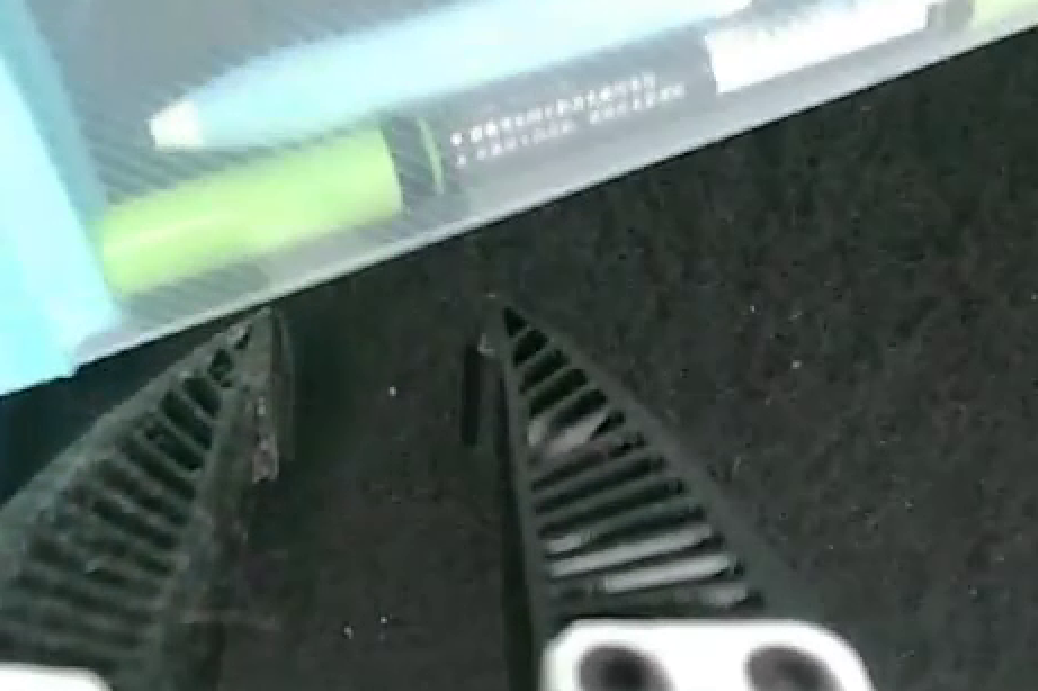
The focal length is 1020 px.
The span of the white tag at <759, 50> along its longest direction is 0.035 m.
